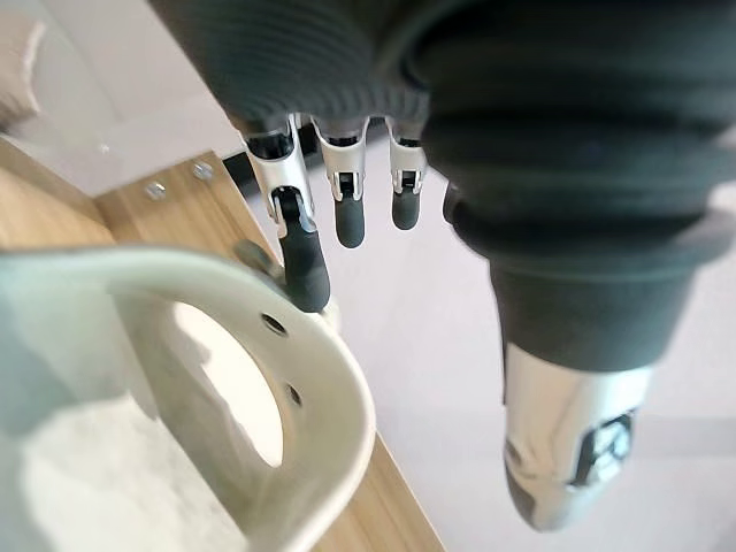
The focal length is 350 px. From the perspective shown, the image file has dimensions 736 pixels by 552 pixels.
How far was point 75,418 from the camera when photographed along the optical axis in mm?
89

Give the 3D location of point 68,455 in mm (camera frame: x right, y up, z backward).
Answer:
(-73, -40, -82)

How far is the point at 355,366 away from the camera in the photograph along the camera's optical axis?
4.61 inches

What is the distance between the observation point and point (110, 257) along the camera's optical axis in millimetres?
99

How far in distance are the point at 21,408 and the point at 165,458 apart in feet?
0.171

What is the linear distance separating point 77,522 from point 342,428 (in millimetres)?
75

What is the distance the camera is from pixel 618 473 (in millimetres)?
305

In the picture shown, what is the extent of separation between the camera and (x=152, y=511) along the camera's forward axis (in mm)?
98

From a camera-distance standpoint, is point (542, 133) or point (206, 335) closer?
point (542, 133)

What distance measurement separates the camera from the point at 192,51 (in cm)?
6.2

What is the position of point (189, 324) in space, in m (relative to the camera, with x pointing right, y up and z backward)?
(-0.082, -0.017, -0.151)

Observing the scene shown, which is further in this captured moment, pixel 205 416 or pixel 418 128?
pixel 205 416

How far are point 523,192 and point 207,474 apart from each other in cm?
14.8

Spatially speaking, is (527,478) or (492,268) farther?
(527,478)

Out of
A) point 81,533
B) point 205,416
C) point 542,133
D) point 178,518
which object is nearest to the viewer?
point 542,133

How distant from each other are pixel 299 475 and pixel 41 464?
0.085m

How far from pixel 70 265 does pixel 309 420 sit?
0.098m

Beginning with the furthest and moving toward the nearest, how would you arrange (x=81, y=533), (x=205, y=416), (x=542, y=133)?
(x=205, y=416) > (x=81, y=533) > (x=542, y=133)

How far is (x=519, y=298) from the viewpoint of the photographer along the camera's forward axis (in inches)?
2.34

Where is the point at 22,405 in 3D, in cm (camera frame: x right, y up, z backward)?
(-7.9, -2.6, -7.6)

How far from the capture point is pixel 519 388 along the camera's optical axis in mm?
70

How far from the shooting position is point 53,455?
0.255ft

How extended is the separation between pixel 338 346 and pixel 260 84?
0.074 m
